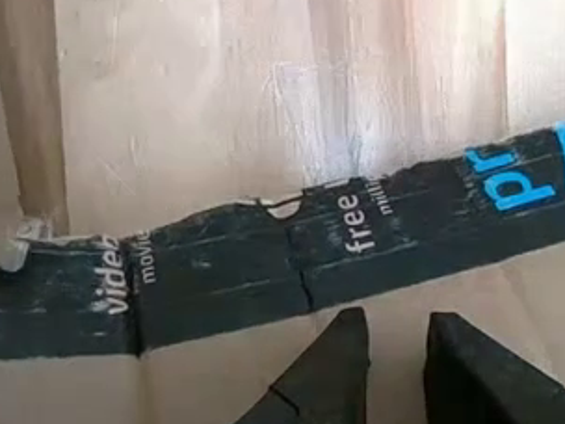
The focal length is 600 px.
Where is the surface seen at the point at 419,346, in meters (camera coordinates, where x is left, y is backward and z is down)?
(-0.026, -0.111, 0.025)

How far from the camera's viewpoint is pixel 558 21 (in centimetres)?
14.5

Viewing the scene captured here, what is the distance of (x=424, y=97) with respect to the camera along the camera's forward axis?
5.60 inches

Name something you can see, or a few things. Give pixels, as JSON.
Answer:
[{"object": "dark printed tape strip", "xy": [493, 205]}]

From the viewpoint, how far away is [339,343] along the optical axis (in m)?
0.088

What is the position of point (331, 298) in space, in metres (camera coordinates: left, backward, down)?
(-0.010, -0.123, 0.018)

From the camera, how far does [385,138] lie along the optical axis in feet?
0.463

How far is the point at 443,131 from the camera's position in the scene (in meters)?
0.142

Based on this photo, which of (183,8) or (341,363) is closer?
(341,363)

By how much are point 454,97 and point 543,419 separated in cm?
9.6

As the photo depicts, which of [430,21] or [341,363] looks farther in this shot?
[430,21]

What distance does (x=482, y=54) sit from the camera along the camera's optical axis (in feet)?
0.472

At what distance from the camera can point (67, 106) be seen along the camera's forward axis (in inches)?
5.70

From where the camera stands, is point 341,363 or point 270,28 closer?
point 341,363

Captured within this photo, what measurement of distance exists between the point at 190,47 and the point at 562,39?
0.091 metres

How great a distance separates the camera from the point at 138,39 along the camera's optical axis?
14.4 cm

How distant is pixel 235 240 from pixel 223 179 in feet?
0.056
